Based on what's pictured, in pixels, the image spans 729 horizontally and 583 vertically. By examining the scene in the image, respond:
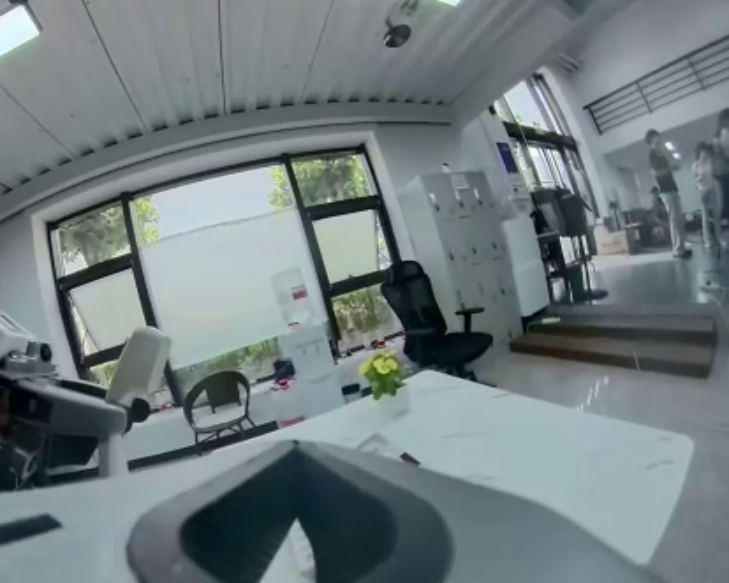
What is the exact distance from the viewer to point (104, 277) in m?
1.786

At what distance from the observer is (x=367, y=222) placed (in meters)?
2.976

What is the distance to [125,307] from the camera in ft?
6.110

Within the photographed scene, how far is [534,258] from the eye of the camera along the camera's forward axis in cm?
285.1

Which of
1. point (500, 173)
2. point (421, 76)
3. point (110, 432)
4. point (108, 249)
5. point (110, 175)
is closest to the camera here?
point (110, 432)

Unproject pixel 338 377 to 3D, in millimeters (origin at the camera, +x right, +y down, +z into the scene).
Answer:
(-187, 678, 2022)

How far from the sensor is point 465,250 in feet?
8.096

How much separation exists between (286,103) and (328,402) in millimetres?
2720

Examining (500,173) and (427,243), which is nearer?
(427,243)

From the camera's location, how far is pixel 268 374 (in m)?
2.404

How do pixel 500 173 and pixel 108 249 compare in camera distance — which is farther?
pixel 500 173

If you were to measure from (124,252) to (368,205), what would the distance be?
257.1 cm

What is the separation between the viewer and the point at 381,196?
2.934 meters

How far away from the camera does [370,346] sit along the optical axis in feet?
8.627

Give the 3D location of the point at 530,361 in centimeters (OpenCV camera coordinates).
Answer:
(151.8, 59.7, 226.0)

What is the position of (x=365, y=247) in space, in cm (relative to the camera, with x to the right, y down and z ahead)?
(1.6, -48.3, 294.4)

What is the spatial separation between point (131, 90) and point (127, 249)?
4.695ft

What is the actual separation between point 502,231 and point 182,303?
324.0 centimetres

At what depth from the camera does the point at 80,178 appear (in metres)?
1.426

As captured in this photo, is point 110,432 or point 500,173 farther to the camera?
point 500,173

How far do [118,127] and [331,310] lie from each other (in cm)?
256.4

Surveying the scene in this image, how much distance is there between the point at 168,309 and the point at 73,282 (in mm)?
1057

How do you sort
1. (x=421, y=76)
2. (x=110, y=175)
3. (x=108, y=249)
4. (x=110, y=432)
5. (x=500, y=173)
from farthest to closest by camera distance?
(x=500, y=173), (x=421, y=76), (x=108, y=249), (x=110, y=175), (x=110, y=432)
